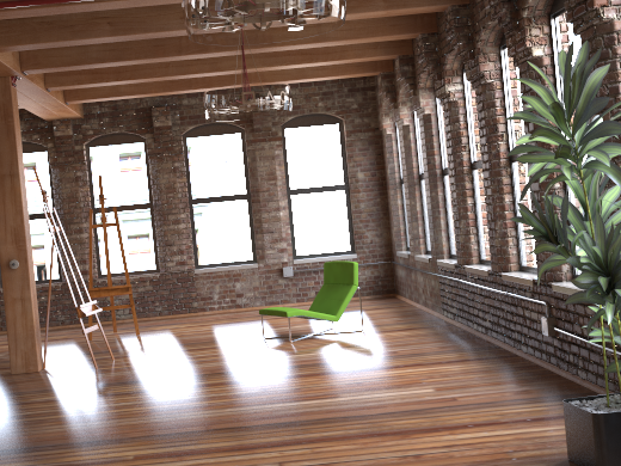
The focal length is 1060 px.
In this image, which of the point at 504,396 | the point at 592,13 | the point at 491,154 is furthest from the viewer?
the point at 491,154

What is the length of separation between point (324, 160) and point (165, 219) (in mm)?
2557

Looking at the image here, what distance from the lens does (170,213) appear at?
15702 mm

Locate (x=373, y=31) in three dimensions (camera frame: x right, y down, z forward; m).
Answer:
(0.65, -2.09, 11.04)

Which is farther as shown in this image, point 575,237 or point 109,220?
point 109,220

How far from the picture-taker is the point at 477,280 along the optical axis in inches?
416

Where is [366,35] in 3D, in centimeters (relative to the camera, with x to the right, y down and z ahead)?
(57, -205, 1104)

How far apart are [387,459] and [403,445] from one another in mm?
335

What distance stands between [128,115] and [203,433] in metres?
9.34

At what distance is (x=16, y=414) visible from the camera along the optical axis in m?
8.38

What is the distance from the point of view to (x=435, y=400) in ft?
24.5

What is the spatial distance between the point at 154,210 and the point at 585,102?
11.2 metres

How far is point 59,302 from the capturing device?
15.6 m

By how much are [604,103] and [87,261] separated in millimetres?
11717

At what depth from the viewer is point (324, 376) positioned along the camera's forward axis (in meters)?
8.93

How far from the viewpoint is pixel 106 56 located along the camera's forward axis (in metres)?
10.8

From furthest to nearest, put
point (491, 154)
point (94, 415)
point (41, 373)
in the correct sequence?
point (41, 373) > point (491, 154) > point (94, 415)

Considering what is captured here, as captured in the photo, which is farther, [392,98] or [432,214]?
[392,98]

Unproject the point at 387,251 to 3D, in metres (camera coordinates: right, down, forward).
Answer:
(1.15, 0.28, 15.97)

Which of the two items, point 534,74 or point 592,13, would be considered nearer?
point 592,13

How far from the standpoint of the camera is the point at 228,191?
1596 centimetres

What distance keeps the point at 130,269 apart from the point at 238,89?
7.20 meters

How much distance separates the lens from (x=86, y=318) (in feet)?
51.3
